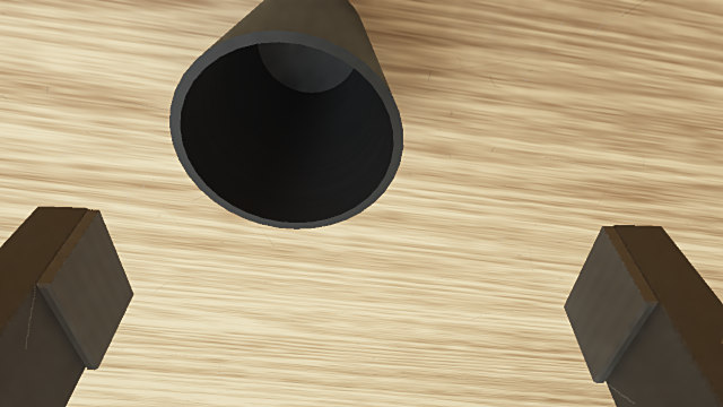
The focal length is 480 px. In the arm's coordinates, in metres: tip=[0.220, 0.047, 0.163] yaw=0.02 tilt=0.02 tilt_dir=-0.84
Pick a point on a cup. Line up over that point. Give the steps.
Cup: at (289, 117)
Where the gripper would land: (355, 28)
Offset right in the image ≈ -0.027 m
Offset up in the image ≈ -0.033 m
Image right, in the arm's axes = (cos(yaw), sin(yaw)) = (cos(0.02), sin(0.02)) = (1.000, 0.020)
Image up, in the arm's axes = (-sin(yaw), cos(yaw)) = (-0.020, 1.000)
Move = offset right × image right + offset up × image up = -0.027 × (1.000, 0.020) + (-0.033) × (-0.020, 1.000) = (-0.026, -0.034) m
Target = tip + move = (0.220, 0.047) + (-0.026, -0.034) = (0.194, 0.013) m
Distance to move = √((-0.026)² + (-0.034)²) = 0.043 m
Already lined up (within 0.02 m)? 0.043 ≥ 0.02, so no
